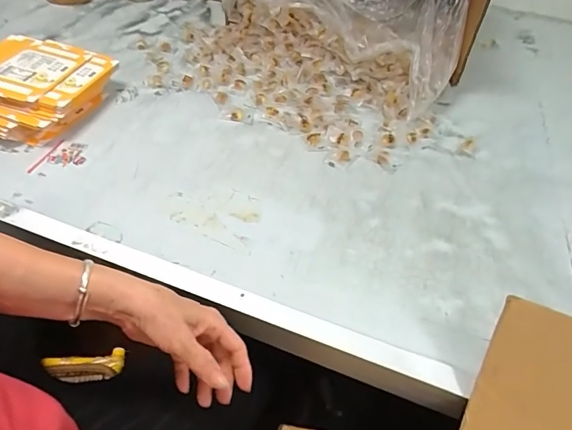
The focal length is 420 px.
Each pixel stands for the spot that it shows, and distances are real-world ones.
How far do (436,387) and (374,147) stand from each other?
1.179ft

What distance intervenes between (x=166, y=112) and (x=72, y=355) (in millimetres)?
384

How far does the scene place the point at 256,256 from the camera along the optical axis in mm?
513

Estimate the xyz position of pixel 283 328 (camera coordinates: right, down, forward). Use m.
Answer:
(-0.004, 0.116, 0.453)

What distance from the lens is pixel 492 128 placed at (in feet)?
2.42

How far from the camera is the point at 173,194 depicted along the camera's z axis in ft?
1.84

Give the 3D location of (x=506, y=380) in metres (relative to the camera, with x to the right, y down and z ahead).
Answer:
(0.203, 0.150, 0.416)

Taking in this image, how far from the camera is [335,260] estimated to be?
522 mm

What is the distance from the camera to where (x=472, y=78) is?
2.774 feet

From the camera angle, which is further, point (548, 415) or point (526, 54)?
point (526, 54)

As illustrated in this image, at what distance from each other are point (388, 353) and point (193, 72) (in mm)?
573

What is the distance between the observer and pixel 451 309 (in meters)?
0.49

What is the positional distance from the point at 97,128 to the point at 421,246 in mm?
498

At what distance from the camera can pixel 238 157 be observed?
61.9 cm

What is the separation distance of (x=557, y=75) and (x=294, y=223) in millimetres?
731

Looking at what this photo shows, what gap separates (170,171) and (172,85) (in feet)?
0.73

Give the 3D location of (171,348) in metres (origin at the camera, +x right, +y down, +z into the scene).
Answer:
(-0.100, 0.114, 0.377)

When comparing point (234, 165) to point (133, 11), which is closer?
point (234, 165)

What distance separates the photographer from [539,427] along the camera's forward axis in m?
0.41

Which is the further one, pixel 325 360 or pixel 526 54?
pixel 526 54

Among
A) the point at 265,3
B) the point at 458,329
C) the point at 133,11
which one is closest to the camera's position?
the point at 458,329

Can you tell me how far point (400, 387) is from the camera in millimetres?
456

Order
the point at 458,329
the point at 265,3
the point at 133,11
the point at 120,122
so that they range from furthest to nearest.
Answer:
1. the point at 133,11
2. the point at 265,3
3. the point at 120,122
4. the point at 458,329
